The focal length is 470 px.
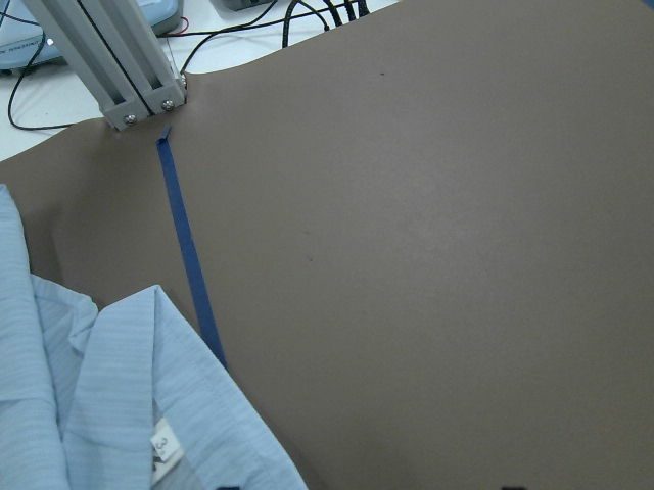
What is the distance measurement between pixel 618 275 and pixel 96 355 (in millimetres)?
308

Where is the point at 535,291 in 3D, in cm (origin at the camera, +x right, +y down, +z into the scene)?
(11.6, 2.7, 26.5)

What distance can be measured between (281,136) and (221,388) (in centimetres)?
19.3

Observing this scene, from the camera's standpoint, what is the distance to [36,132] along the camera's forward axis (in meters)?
0.59

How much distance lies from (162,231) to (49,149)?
15.6cm

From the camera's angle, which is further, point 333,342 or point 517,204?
point 517,204

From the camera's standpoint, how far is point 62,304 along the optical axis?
12.46 inches

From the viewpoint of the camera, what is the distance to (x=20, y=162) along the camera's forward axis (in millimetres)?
401

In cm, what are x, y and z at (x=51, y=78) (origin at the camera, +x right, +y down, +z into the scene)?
(-38.1, -22.8, 64.8)

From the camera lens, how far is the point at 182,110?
39.7cm

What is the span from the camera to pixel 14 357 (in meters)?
0.30

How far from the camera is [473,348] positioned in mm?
254

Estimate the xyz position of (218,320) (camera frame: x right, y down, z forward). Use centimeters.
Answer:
(-6.8, 4.7, 29.1)

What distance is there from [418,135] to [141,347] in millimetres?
233

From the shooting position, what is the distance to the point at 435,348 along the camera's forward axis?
25.8 centimetres

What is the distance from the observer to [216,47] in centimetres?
61.9

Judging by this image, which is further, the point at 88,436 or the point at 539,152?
the point at 539,152

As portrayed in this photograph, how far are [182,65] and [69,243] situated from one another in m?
0.35

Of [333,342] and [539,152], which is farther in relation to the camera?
[539,152]

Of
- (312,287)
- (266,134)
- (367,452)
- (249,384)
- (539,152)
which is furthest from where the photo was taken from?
(266,134)

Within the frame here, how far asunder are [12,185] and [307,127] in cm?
24.8

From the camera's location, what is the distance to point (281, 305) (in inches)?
11.34

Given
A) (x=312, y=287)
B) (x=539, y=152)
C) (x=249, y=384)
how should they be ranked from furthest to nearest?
1. (x=539, y=152)
2. (x=312, y=287)
3. (x=249, y=384)
